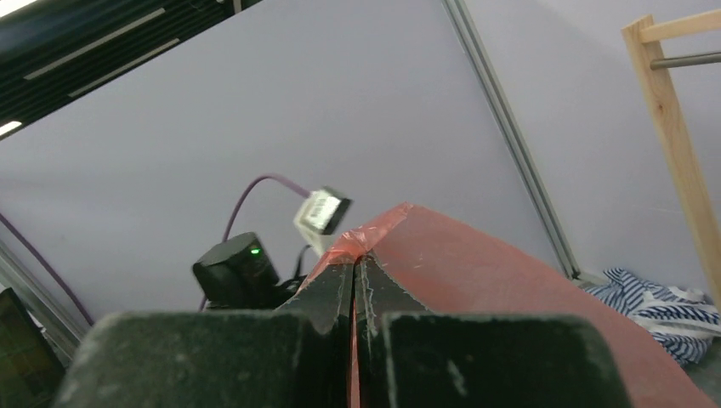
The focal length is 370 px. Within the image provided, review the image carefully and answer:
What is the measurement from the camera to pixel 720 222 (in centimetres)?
58.1

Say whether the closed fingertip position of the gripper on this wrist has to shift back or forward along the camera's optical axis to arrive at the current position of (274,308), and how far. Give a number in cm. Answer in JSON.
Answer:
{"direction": "forward", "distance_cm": 19.8}

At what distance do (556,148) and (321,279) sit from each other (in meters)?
0.850

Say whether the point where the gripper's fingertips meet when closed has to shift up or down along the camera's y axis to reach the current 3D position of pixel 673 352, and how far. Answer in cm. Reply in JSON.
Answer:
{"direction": "down", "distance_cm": 23.4}

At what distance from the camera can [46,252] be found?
697 mm

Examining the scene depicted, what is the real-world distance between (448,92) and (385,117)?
0.530 feet

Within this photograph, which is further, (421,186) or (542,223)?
(542,223)

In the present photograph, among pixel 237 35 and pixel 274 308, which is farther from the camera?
pixel 237 35

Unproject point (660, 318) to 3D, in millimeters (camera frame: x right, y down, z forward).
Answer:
(548, 206, 662)

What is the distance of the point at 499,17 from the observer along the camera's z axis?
2.430 feet

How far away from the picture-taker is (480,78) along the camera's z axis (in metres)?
0.846

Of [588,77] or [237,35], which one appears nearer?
[588,77]

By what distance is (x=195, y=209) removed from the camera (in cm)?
74.6

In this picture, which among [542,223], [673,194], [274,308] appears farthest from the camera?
[542,223]

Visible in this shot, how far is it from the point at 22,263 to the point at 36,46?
9.727 feet

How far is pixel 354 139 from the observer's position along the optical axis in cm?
80.2

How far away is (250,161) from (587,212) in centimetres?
75.5

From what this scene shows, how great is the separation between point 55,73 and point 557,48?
3773 mm

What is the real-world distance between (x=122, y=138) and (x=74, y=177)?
115mm

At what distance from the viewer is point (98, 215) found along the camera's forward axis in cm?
70.7

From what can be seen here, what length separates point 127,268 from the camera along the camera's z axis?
0.733m

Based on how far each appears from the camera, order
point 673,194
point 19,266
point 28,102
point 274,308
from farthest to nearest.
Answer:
point 28,102 → point 19,266 → point 673,194 → point 274,308

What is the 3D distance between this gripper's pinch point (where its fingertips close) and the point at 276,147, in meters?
0.654

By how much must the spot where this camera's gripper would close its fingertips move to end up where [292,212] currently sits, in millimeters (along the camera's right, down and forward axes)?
(-140, 0, 645)

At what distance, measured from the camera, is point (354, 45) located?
0.772m

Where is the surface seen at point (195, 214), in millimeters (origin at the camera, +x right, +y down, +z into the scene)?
(-334, 19, 747)

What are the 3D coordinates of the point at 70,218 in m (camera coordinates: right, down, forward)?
(-0.551, 0.026, 0.697)
